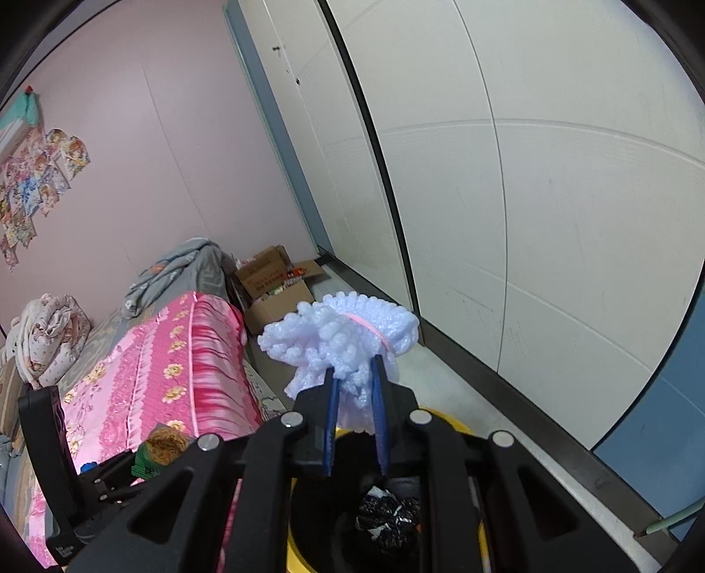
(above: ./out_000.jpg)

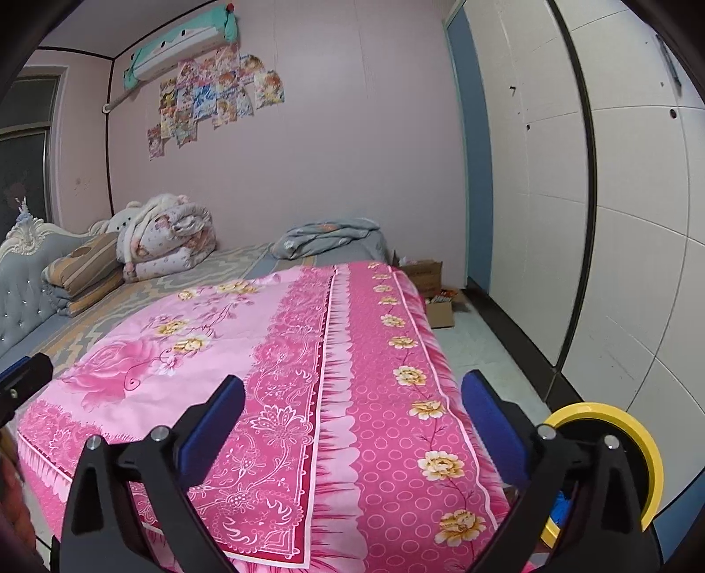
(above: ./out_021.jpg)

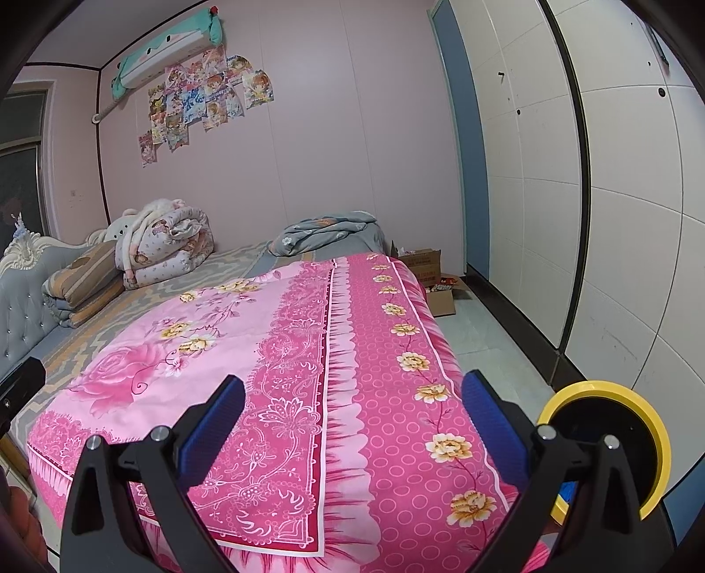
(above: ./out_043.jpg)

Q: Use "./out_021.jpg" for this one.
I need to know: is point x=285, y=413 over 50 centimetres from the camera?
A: No
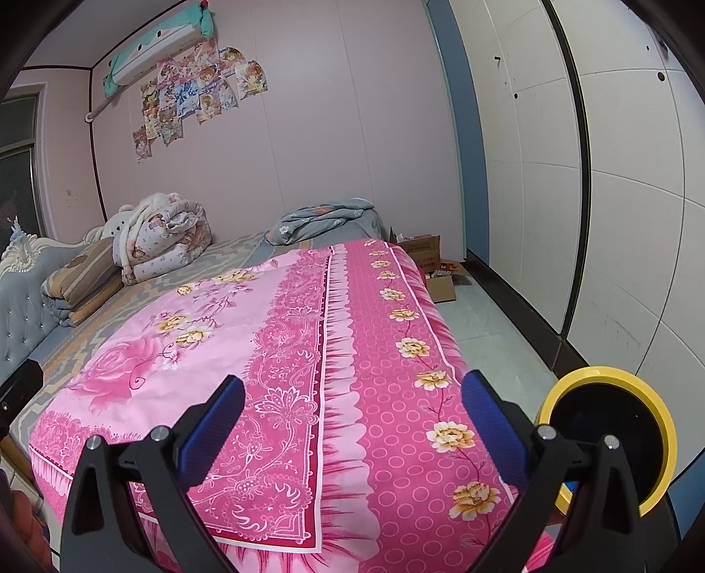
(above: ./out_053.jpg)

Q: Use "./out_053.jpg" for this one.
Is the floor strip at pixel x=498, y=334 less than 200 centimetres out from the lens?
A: Yes
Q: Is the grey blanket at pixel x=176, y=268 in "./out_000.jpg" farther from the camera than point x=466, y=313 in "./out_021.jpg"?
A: No
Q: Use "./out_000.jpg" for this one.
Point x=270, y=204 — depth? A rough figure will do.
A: 164 centimetres
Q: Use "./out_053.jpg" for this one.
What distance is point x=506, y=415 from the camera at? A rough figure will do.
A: 7 centimetres
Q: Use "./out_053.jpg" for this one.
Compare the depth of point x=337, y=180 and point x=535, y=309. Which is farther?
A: Point x=337, y=180
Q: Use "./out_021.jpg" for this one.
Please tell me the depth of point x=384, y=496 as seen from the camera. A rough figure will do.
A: 21 centimetres
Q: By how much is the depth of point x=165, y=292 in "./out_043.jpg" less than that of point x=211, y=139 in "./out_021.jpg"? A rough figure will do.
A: 32 centimetres
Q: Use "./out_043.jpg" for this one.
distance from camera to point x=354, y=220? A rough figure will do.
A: 151 centimetres
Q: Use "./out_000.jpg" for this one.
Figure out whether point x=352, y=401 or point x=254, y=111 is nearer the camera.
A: Point x=352, y=401
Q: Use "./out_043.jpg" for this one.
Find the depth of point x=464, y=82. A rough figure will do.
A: 109 centimetres
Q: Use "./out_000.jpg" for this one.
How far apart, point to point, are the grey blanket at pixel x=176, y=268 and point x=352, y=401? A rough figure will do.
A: 145 centimetres
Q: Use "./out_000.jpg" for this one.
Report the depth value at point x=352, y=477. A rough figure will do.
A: 39 centimetres
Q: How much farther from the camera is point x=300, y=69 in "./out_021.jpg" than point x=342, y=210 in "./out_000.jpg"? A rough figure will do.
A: 20 centimetres
